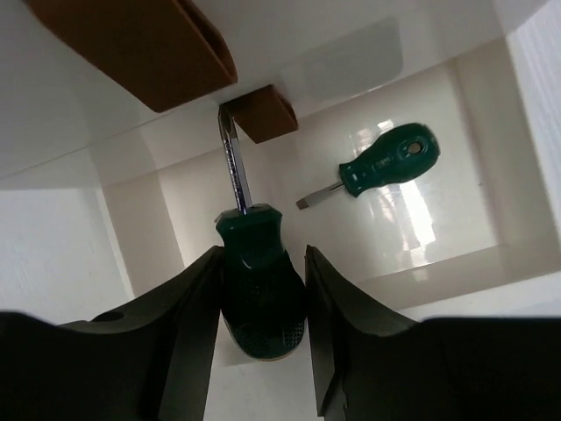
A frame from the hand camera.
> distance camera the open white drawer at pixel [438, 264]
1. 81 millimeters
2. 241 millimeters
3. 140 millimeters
2
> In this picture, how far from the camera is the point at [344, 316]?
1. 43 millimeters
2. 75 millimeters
2
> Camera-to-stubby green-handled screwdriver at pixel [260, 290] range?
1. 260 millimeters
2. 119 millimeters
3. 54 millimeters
2
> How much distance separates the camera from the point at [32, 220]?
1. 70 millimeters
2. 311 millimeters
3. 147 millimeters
2
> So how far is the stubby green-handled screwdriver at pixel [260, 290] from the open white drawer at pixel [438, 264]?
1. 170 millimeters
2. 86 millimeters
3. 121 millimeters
1
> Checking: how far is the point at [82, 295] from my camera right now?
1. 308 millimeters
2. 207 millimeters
1
